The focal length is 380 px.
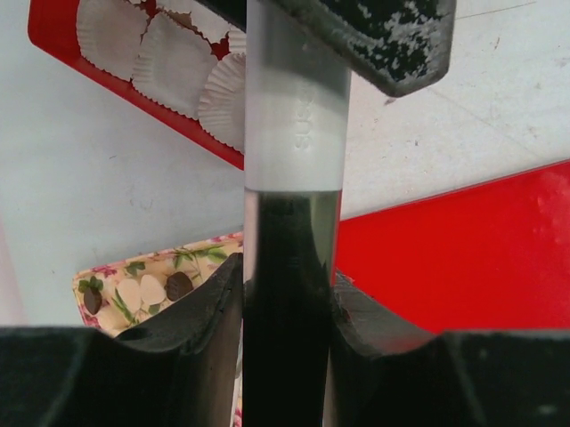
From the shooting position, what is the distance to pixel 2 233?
0.51 meters

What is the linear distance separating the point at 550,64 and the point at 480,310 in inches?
6.49

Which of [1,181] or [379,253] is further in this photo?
[1,181]

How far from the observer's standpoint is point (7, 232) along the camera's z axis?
0.51 meters

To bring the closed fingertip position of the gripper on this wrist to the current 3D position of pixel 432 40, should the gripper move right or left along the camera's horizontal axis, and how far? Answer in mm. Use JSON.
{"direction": "right", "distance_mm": 26}

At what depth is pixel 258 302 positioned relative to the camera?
0.290 feet

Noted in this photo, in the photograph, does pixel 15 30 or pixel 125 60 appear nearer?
pixel 125 60

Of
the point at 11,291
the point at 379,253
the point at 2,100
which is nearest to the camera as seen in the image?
the point at 379,253

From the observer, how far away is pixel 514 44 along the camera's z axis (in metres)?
0.23

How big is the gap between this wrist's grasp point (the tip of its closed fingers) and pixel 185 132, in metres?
0.17

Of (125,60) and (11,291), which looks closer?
(125,60)

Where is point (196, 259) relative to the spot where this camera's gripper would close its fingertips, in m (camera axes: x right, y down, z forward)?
(-0.083, 0.026, 0.220)

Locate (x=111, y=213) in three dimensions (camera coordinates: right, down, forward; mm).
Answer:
(-187, 1, 412)

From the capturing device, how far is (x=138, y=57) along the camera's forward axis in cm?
33.3

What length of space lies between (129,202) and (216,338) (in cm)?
35.2

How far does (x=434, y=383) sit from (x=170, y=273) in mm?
373

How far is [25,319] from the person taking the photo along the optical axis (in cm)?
53.1

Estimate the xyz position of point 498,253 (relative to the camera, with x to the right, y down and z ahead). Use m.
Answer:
(0.144, 0.027, 0.257)

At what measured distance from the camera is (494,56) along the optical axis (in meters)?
0.24

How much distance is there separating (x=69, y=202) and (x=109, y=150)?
9.6 centimetres

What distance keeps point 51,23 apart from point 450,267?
1.268 ft

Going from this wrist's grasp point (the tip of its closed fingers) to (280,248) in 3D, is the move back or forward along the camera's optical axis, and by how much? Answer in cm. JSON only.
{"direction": "back", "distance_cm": 6.7}

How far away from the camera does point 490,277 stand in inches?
10.32

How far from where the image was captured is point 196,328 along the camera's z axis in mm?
77

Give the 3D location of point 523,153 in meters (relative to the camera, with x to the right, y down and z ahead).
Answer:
(0.151, -0.038, 0.241)

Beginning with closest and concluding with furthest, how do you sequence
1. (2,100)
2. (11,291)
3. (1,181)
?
(2,100), (1,181), (11,291)
